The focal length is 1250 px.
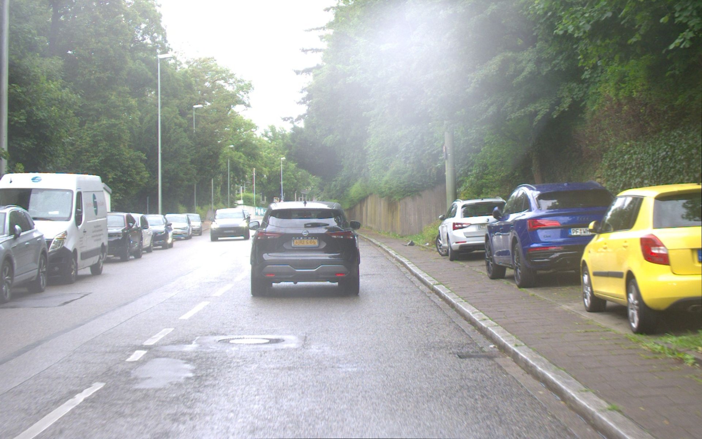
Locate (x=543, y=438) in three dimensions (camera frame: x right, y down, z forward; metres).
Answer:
(1.27, 1.45, 8.21)

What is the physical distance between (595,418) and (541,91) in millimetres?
23553

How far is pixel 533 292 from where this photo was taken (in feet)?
63.8

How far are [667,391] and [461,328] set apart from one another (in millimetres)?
6720

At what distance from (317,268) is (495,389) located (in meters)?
9.81

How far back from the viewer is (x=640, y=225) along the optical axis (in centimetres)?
1259

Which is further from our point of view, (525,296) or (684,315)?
(525,296)

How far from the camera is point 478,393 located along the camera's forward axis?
1018 centimetres

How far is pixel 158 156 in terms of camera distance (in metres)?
75.2

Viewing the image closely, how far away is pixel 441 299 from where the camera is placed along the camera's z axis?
20399mm

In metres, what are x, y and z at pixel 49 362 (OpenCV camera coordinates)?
(-2.94, 1.44, 12.33)

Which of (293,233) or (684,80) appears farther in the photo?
(684,80)

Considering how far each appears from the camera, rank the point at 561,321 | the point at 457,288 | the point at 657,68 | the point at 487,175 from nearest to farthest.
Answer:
the point at 561,321, the point at 457,288, the point at 657,68, the point at 487,175

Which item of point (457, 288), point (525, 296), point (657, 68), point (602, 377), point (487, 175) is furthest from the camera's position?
point (487, 175)

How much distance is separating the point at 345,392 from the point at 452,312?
797 centimetres

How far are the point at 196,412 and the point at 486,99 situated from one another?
24867 millimetres

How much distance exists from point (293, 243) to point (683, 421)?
12.4 meters

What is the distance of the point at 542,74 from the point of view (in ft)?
100

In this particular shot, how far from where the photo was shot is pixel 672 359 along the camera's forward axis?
35.9 ft

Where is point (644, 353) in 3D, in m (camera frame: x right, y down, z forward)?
(2.73, 1.27, 11.53)

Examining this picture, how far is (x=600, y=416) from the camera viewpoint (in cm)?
848

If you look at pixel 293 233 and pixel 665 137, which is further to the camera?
pixel 665 137

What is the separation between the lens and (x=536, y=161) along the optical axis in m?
36.4
